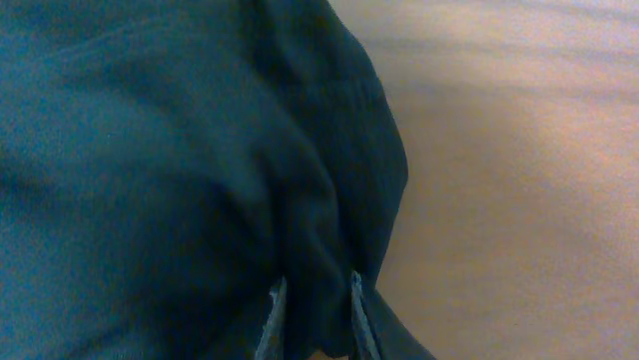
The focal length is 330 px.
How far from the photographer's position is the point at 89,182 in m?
0.09

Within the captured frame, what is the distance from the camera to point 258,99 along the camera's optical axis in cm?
10.0

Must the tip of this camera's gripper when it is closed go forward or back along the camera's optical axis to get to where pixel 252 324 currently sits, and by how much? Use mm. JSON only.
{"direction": "back", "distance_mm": 31}

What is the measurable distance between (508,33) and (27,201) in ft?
0.55

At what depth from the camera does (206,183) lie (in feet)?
0.30

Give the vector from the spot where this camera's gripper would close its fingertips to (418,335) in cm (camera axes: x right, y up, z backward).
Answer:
(3.3, -1.5, -0.7)

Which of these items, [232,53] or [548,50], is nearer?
[232,53]

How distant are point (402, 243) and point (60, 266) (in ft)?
0.32

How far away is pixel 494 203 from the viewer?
0.11m

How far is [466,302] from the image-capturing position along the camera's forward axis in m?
0.11

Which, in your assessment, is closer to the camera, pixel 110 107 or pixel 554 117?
pixel 110 107

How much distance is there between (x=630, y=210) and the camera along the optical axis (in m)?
0.12

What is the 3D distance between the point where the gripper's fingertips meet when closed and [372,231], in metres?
0.03

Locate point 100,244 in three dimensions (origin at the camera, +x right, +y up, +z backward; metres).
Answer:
(-0.058, -0.018, -0.087)

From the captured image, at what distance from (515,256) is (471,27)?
84 mm

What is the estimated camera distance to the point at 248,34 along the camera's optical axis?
0.10 metres

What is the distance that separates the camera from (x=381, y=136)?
0.10 m

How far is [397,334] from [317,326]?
35mm

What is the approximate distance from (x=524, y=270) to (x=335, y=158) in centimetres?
7.6

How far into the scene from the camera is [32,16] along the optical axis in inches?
3.86

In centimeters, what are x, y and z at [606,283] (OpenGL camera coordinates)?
(10.2, -3.7, -11.2)

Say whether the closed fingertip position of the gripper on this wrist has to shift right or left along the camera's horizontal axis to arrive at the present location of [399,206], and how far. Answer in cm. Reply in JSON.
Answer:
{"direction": "right", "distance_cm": 2.8}

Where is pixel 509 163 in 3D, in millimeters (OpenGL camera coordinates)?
(68, 5, -114)

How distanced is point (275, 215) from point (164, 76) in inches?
2.09

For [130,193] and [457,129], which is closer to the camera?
[130,193]
